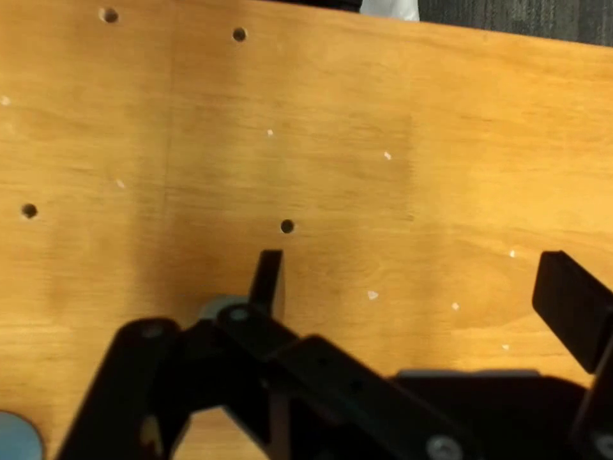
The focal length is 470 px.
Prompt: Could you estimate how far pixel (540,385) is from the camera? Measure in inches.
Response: 3.6 in

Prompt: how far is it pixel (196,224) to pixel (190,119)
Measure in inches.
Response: 2.8 in

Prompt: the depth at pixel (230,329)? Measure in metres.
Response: 0.109 m

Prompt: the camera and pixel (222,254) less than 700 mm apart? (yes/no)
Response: yes

